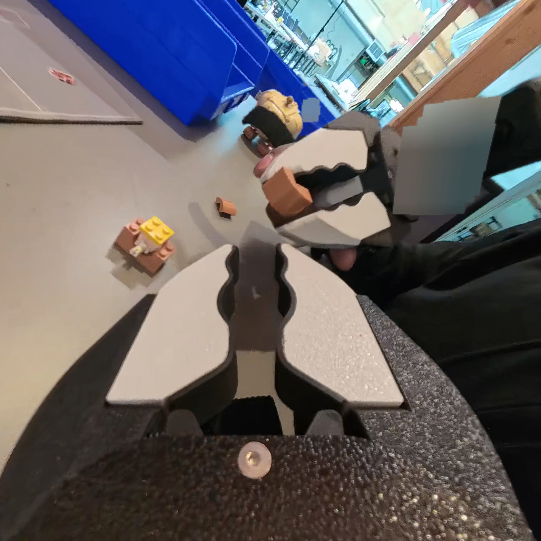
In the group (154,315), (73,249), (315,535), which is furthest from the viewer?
(73,249)

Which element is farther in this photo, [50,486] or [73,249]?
[73,249]

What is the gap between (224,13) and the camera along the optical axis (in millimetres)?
409

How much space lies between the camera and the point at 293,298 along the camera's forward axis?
9.3 centimetres

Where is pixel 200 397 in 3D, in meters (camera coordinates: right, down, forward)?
(-0.017, 0.031, 0.067)

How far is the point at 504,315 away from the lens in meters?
0.243

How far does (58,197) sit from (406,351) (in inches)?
7.83

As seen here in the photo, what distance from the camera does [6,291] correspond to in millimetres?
121

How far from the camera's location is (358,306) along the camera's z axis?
3.58 inches

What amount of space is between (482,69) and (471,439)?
1.887 m

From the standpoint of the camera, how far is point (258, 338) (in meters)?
0.217

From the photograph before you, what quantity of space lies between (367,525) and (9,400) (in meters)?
0.132

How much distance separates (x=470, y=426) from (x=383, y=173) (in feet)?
0.572

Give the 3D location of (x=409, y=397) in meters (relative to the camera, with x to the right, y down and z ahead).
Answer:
(0.031, 0.029, 0.065)

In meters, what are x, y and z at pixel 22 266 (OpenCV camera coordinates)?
(-0.122, -0.002, 0.131)

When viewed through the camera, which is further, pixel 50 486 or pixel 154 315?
pixel 154 315

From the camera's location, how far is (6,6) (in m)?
0.225

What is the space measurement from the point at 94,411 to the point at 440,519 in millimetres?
66

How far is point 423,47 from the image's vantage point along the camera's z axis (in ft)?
15.506

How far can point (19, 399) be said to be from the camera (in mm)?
105

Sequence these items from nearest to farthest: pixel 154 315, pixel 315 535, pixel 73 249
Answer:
pixel 315 535 < pixel 154 315 < pixel 73 249

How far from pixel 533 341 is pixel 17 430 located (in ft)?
1.044
